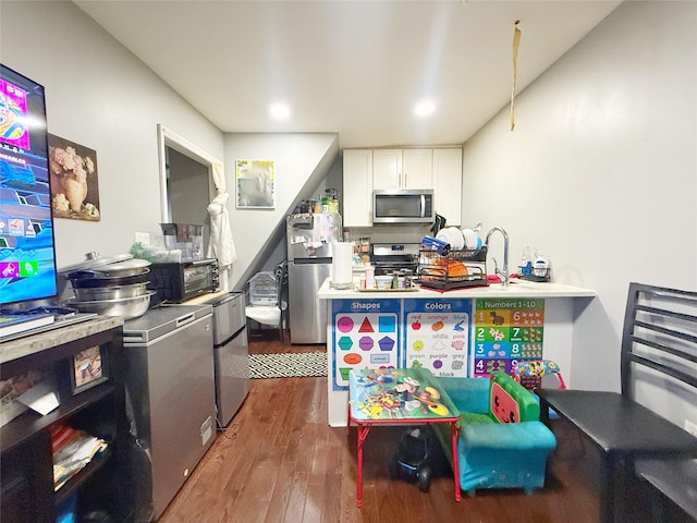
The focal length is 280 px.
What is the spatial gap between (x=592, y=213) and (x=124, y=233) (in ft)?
9.32

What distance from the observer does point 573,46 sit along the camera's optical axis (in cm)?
176

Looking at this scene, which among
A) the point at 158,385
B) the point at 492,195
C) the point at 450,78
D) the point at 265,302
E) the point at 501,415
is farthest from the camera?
the point at 265,302

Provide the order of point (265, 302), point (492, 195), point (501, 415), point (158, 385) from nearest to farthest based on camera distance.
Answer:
point (158, 385)
point (501, 415)
point (492, 195)
point (265, 302)

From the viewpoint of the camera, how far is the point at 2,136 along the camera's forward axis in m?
0.90

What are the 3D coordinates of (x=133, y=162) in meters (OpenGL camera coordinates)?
(-1.41, 0.64, -1.84)

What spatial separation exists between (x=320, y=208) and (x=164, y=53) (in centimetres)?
188

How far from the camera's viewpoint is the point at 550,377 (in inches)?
71.1

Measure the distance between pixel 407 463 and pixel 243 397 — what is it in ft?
4.12

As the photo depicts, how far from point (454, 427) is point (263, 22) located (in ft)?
7.49

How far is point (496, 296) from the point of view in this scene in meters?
1.61

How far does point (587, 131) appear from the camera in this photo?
1.68m

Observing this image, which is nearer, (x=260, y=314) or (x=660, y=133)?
(x=660, y=133)

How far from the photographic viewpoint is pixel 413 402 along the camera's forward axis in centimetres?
130

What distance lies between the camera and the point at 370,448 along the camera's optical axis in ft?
5.31

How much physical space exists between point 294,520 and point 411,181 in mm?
3438

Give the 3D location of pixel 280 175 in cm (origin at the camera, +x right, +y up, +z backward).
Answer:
(-76, 95, -314)

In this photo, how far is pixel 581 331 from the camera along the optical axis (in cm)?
171

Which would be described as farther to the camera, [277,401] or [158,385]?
[277,401]

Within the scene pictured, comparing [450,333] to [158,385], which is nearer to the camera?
[158,385]

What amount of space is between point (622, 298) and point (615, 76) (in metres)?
1.17

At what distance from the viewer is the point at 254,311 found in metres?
3.23

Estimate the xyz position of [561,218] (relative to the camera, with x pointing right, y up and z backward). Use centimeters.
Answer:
(144, 29, -190)
